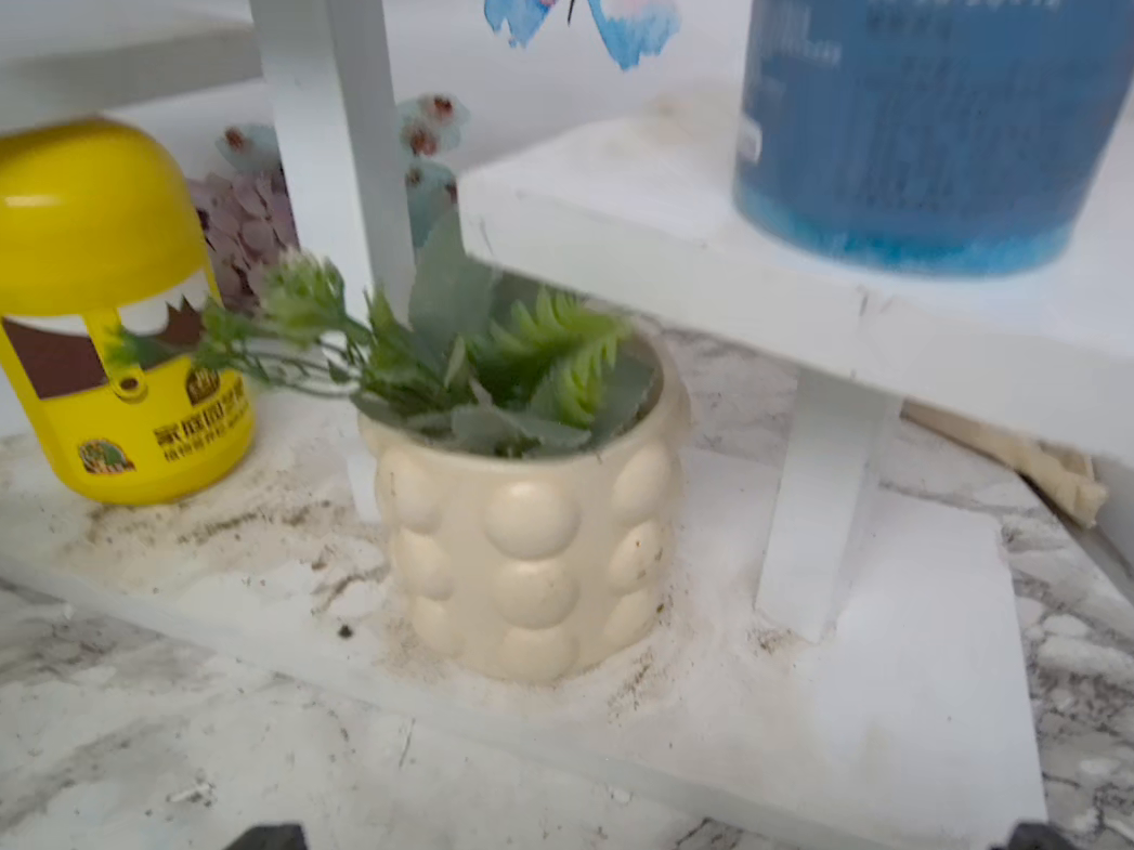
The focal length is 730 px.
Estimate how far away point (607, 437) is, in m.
0.181
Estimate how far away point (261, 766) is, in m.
0.222
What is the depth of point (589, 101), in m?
0.455
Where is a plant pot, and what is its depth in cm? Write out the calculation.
Location: (532, 558)
Opposite edges: (392, 574), (680, 472)
Size in the image = √((680 − 392)² + (574 − 472)²) = 306 px
True size ≈ 8.8 cm
Distance from the camera = focal length × true size / size in the image = 730 × 8.8 / 306 = 21.0 cm
